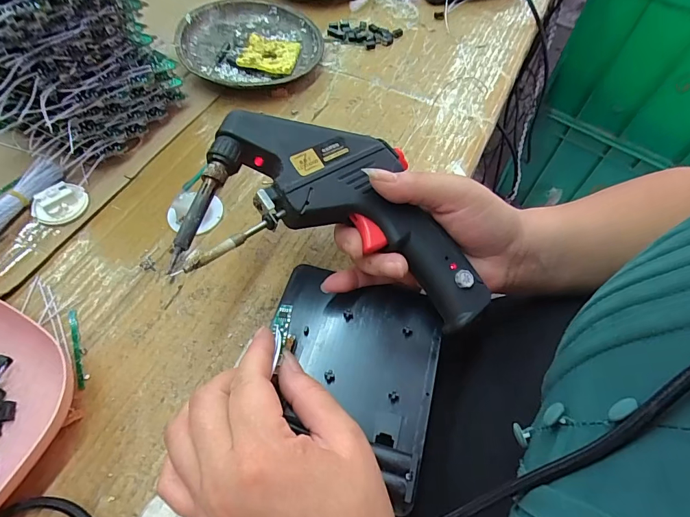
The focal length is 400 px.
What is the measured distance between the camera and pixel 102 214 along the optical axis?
32.2 centimetres

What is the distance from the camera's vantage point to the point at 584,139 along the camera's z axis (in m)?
1.036

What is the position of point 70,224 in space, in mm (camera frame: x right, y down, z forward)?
(-211, -26, 310)

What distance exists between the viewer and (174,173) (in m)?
0.354

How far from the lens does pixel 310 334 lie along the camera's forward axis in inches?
10.62

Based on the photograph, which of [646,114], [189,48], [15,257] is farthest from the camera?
[646,114]

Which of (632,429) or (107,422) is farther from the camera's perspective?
(107,422)

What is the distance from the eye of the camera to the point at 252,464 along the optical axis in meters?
0.165

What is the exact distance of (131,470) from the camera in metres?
0.226

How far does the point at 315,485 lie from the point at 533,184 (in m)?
1.251

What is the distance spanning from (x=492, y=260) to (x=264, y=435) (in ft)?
0.575

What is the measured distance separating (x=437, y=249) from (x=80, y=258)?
0.259 metres

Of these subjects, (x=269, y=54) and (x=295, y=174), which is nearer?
(x=295, y=174)

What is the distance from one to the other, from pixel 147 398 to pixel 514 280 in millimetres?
248

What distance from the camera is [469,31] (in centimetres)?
47.6

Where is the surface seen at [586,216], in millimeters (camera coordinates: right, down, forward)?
(175, -31, 292)

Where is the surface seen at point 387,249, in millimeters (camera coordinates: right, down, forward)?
(27, -5, 251)

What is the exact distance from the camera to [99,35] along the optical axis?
0.987ft

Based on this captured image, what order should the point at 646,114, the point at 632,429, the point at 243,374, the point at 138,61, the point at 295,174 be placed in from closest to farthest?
the point at 632,429, the point at 243,374, the point at 295,174, the point at 138,61, the point at 646,114

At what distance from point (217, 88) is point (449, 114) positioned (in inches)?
8.93

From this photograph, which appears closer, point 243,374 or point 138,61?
point 243,374

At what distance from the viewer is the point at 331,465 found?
0.178 m

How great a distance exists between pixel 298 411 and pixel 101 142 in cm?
26.9
